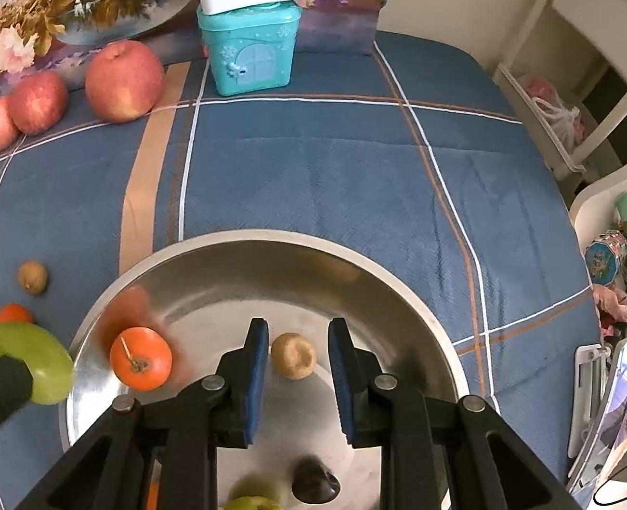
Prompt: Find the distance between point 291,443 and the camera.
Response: 14.4 cm

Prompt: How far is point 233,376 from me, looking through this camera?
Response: 8.2 cm

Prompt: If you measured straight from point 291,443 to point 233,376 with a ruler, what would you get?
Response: 9.5 cm

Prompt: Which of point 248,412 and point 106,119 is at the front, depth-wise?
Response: point 248,412

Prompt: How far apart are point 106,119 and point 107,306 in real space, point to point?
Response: 17.5 cm

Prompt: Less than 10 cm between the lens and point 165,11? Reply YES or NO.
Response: NO

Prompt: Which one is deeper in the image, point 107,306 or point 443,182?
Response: point 443,182

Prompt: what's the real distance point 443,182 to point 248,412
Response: 21.6 cm

